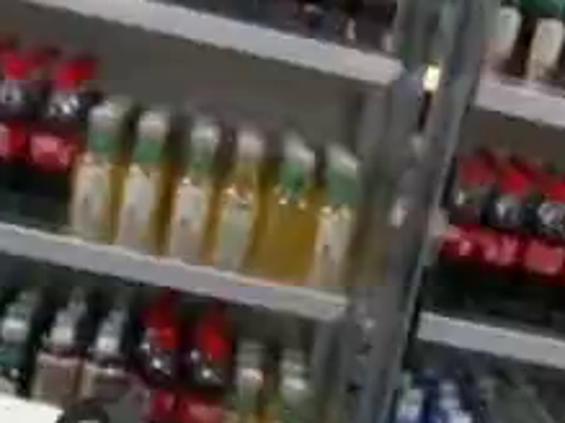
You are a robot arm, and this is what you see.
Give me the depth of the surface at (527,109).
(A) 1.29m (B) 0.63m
A
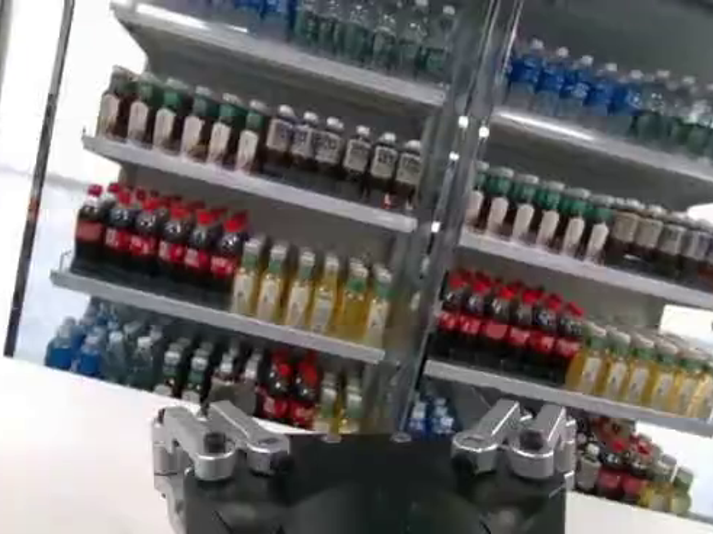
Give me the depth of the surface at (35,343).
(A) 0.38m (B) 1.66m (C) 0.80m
B
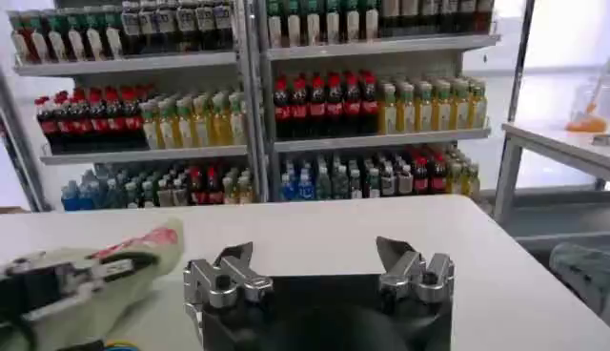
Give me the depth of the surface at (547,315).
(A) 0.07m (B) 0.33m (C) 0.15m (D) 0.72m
B
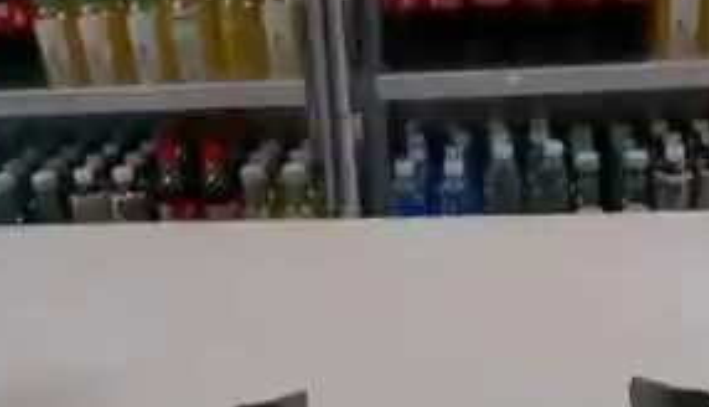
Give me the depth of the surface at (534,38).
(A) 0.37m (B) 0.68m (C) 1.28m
C
